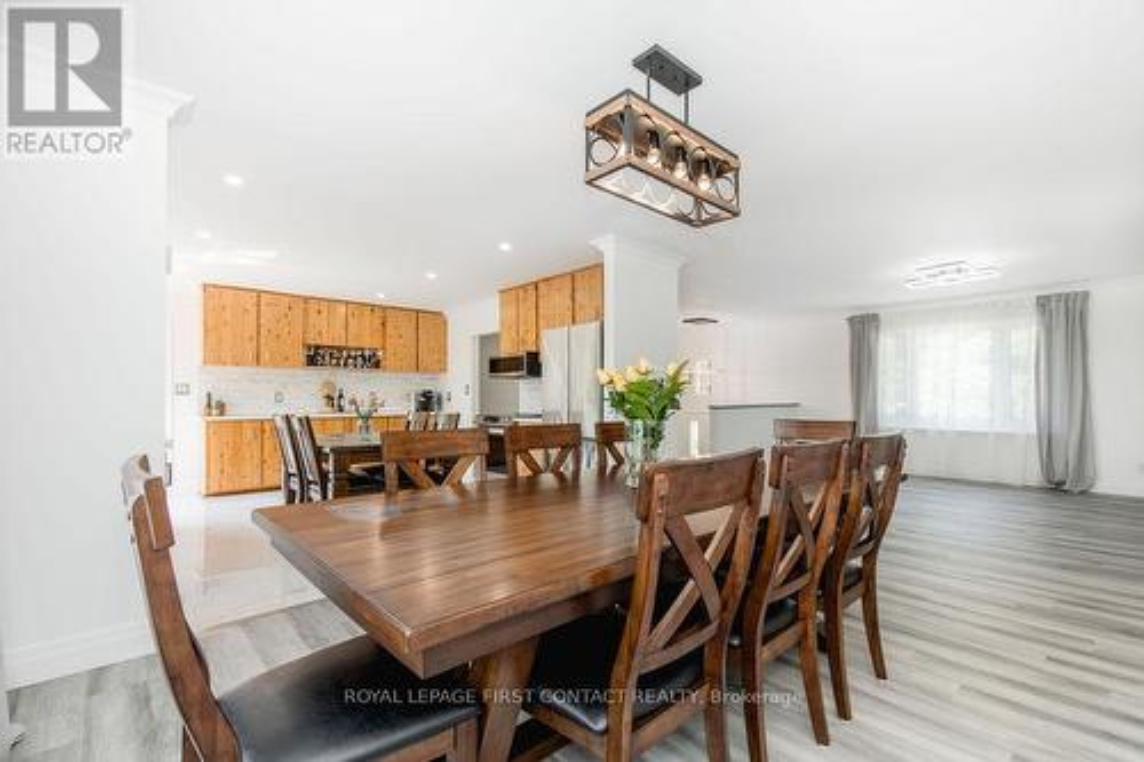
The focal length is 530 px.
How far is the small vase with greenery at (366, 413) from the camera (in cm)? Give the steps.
Edges: (368, 392), (368, 434)
Actual size: about 38.4 cm
Size in pixels = 434 - 392 = 42 px
Depth = focal length * actual size / size in pixels = 530 * 38.4 / 42 = 484.6 cm
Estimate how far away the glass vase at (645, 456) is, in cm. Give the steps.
Edges: (641, 420), (637, 487)
Actual size: about 28.2 cm
Size in pixels = sqrt((641 - 637)^2 + (487 - 420)^2) = 67 px
Depth = focal length * actual size / size in pixels = 530 * 28.2 / 67 = 223.1 cm
